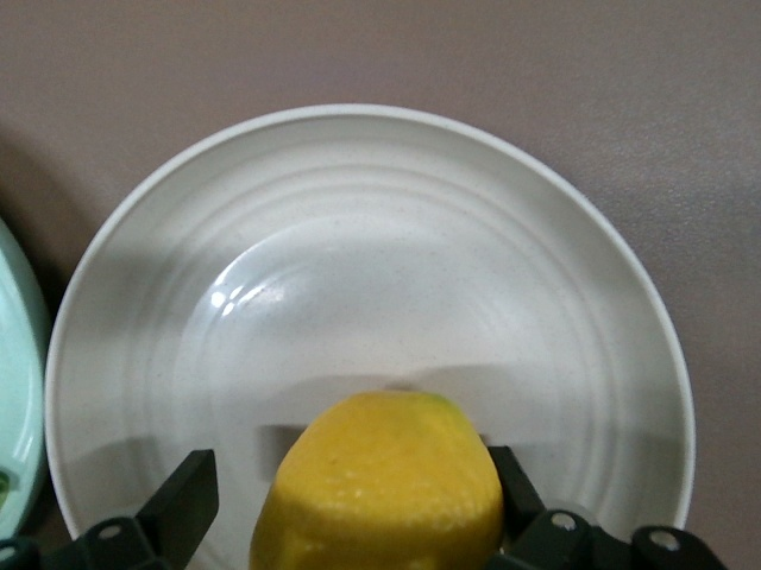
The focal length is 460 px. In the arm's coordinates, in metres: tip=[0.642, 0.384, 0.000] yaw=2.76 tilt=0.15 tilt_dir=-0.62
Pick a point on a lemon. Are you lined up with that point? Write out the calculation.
Lemon: at (387, 483)
Spot straight below the gripper: (353, 454)
Gap right in the picture ≈ 0.019 m
Gap up in the picture ≈ 0.019 m (measured in the arm's xy plane; from this camera angle, the point appears below the landing spot)
Picture right, in the arm's axes = (cos(yaw), sin(yaw)) = (cos(2.76), sin(2.76)) = (-0.928, 0.372)
Picture up, in the arm's axes = (-sin(yaw), cos(yaw)) = (-0.372, -0.928)
Move = gap right * picture right + gap up * picture up = 0.019 * (-0.928, 0.372) + 0.019 * (-0.372, -0.928) = (-0.025, -0.011) m
Goal = tip + move = (0.642, 0.384) + (-0.025, -0.011) = (0.617, 0.373) m
Distance to move = sqrt((-0.025)^2 + (-0.011)^2) = 0.027 m
Lined up (within 0.02 m)? 0.027 >= 0.02, so no
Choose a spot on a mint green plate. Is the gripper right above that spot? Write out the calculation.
Mint green plate: at (25, 321)
Spot straight below the gripper: (353, 454)
Gap right in the picture ≈ -0.099 m
Gap up in the picture ≈ 0.052 m
Picture right, in the arm's axes = (cos(yaw), sin(yaw)) = (cos(2.76), sin(2.76)) = (-0.928, 0.372)
Picture up, in the arm's axes = (-sin(yaw), cos(yaw)) = (-0.372, -0.928)
Move = gap right * picture right + gap up * picture up = -0.099 * (-0.928, 0.372) + 0.052 * (-0.372, -0.928) = (0.073, -0.085) m
Goal = tip + move = (0.642, 0.384) + (0.073, -0.085) = (0.715, 0.299) m
Distance to move = sqrt(0.073^2 + (-0.085)^2) = 0.112 m
Lined up (within 0.02 m)? 0.112 >= 0.02, so no
